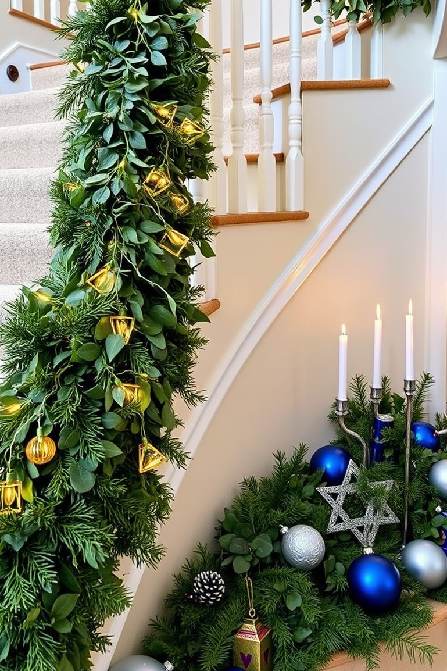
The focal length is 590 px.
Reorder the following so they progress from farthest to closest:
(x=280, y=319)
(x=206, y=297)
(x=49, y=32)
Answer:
(x=49, y=32) > (x=280, y=319) > (x=206, y=297)

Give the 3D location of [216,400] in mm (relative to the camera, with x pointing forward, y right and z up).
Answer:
(1402, -16, -151)

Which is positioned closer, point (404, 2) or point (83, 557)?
point (83, 557)

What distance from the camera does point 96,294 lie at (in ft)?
2.88

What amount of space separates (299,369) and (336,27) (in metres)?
1.50

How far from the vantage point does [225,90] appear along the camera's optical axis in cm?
200

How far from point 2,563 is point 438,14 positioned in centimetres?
180

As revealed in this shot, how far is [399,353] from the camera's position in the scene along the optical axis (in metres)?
1.99

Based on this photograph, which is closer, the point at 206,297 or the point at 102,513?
the point at 102,513

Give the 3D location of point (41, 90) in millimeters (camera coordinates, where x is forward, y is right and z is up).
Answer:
(2269, -704, 947)

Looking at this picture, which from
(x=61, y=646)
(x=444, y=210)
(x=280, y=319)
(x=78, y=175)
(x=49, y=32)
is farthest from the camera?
(x=49, y=32)

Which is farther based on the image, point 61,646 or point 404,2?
point 404,2

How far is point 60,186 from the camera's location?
0.96 metres

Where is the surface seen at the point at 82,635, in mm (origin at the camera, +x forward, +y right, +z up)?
(821, -190, -405)

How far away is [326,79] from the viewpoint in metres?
1.76

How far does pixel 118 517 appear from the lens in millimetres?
874

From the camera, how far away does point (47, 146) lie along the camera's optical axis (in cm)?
199

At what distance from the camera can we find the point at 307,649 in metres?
1.29

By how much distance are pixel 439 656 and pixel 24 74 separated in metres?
2.76

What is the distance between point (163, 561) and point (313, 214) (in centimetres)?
100

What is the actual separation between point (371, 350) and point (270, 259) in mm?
577

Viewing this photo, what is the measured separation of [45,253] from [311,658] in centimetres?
114

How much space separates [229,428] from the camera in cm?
148
